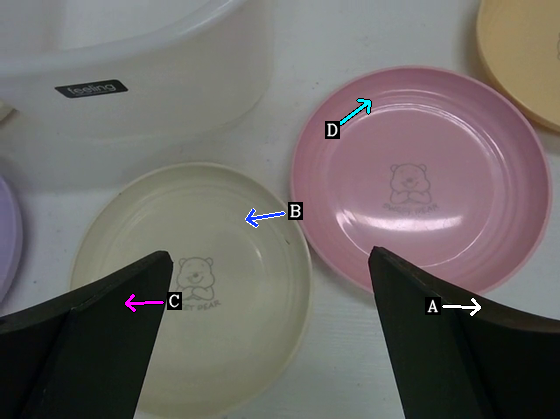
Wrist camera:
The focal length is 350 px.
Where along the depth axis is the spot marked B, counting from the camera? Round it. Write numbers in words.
thirty centimetres

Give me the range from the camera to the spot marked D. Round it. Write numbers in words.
thirty-one centimetres

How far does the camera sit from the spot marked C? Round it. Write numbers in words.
eleven centimetres

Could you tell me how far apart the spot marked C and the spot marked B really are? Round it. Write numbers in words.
twenty centimetres

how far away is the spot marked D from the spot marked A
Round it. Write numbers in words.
twenty-six centimetres

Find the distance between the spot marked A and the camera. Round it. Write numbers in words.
eight centimetres

